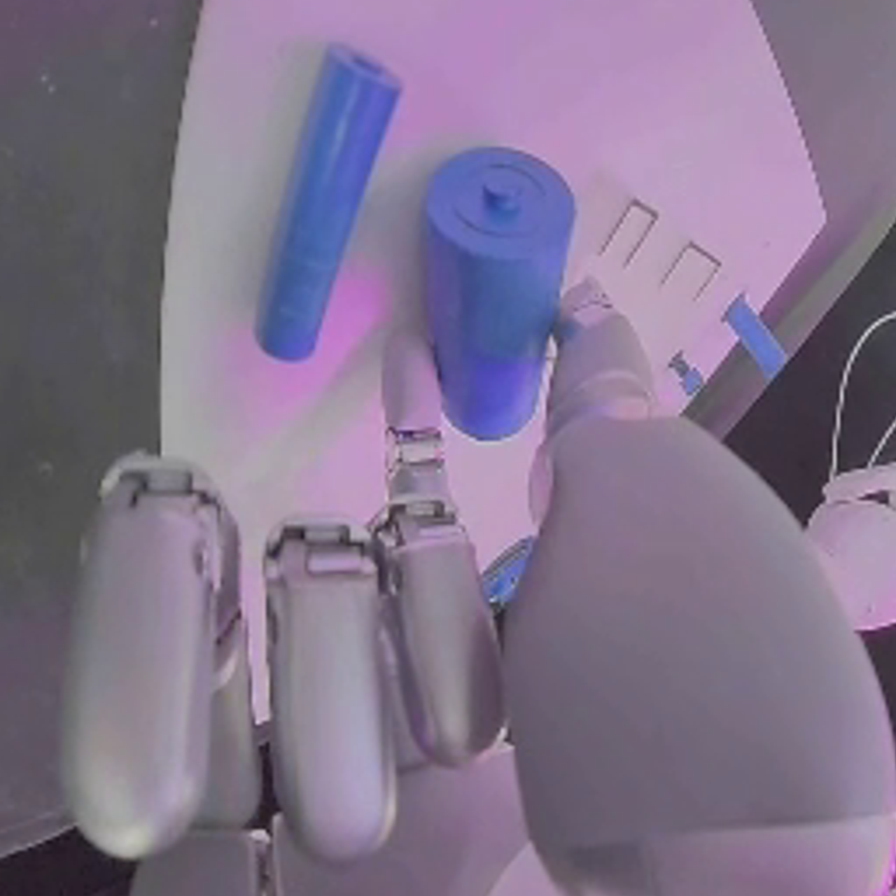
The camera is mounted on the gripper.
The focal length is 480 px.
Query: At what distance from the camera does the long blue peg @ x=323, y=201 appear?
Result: about 7.2 cm
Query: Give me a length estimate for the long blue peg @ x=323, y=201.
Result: about 4.8 cm
